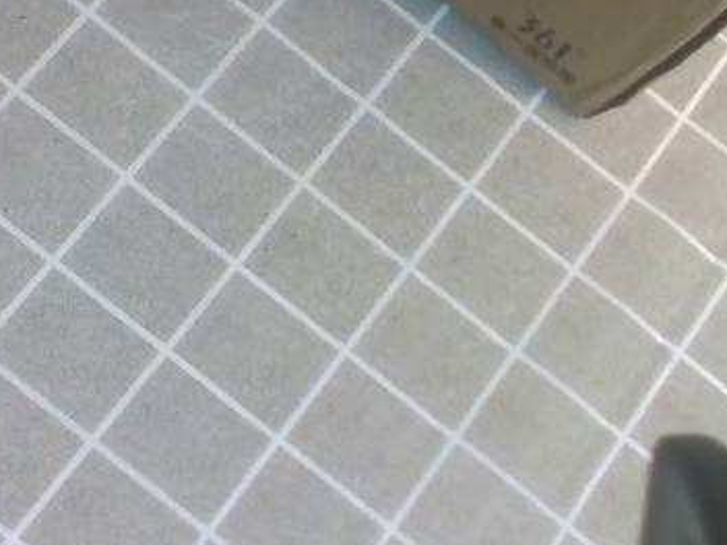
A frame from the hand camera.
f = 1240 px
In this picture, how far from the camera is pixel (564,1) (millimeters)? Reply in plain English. I'd say 433 millimeters.
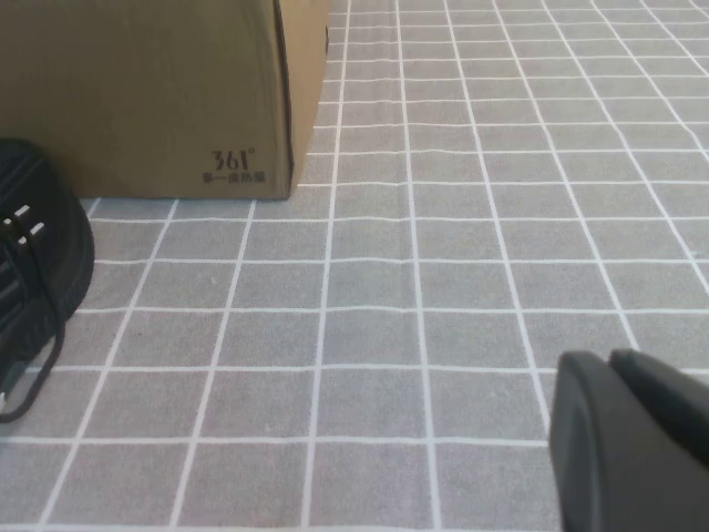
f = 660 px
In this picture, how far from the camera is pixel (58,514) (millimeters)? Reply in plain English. I'd say 250 millimeters.
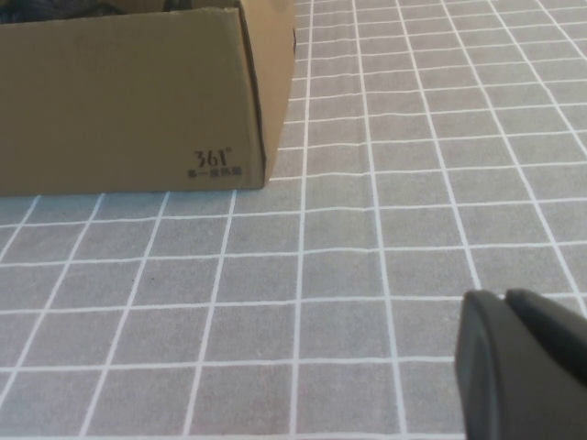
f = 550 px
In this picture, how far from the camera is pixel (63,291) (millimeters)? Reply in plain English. I'd say 327 millimeters.
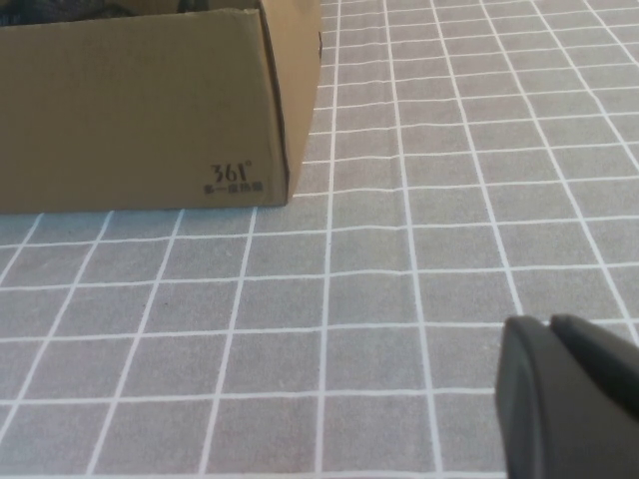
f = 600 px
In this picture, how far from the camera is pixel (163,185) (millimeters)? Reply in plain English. I'd say 380 millimeters.
